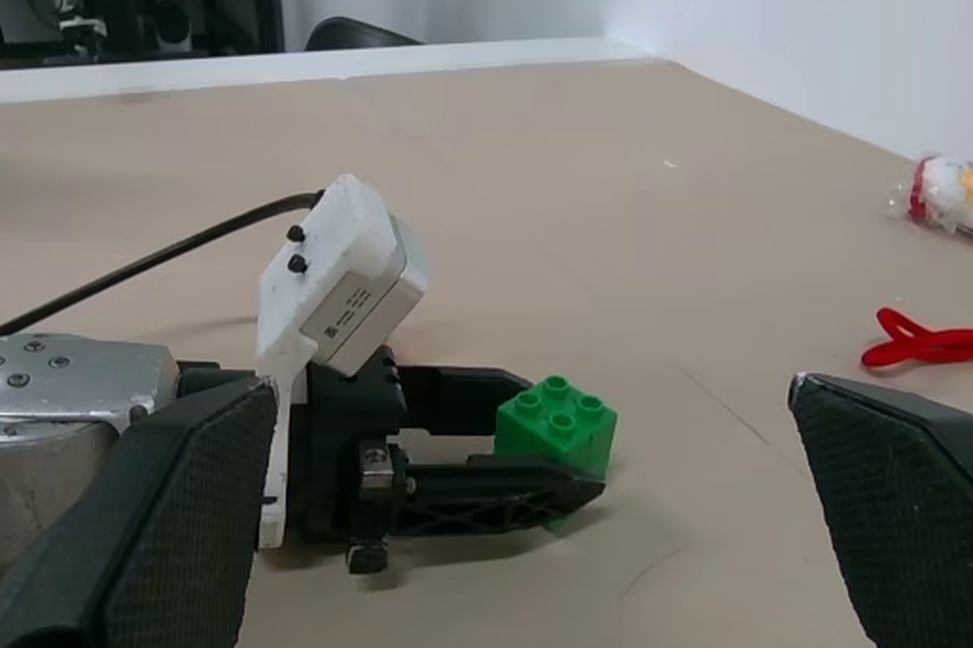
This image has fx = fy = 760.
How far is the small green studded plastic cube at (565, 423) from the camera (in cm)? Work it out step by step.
Real size ≈ 3.9 cm
Opposite edges: (501, 408), (611, 434)
Size in pixels = √((611 − 501)² + (434 − 408)²) = 113 px
Depth = focal length × real size / size in pixels = 760 × 3.9 / 113 = 26.2 cm
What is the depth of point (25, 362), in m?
0.200
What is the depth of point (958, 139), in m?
0.577
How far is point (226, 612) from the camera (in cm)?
8.1
